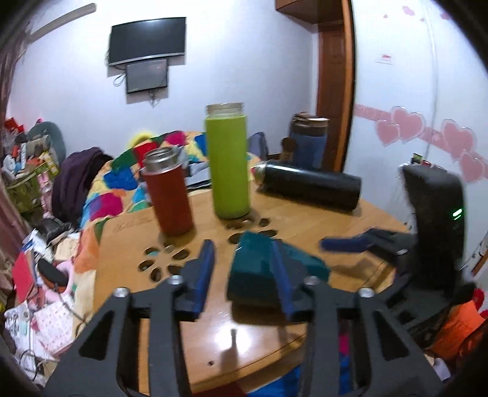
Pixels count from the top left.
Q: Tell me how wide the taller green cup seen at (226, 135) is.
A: 0.056 m
